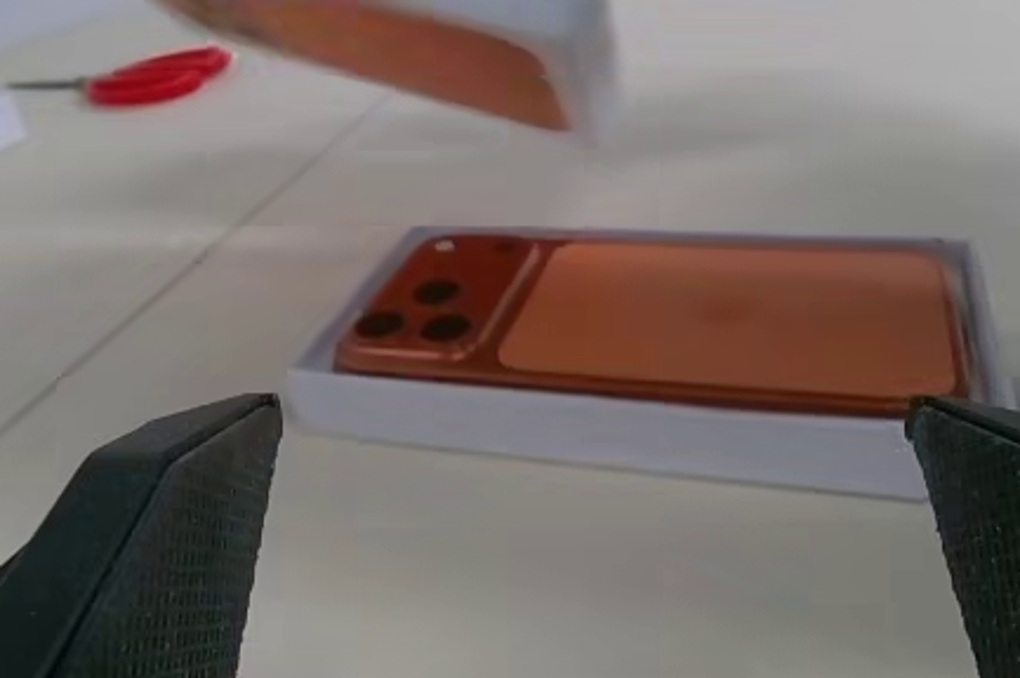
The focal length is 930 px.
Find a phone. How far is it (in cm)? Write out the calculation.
Pixel: (769, 326)
Endpoints: (358, 313), (965, 333)
Span in the image = sqrt((965 - 358)^2 + (333 - 313)^2) = 607 px
Physical span ≈ 16.0 cm
Depth = focal length * physical span / span in the image = 930 * 16.0 / 607 = 24.5 cm
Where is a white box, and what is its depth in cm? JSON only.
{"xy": [787, 450], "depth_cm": 21.3}
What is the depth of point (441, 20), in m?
0.22
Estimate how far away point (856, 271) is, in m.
0.26
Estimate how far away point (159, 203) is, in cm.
41.5
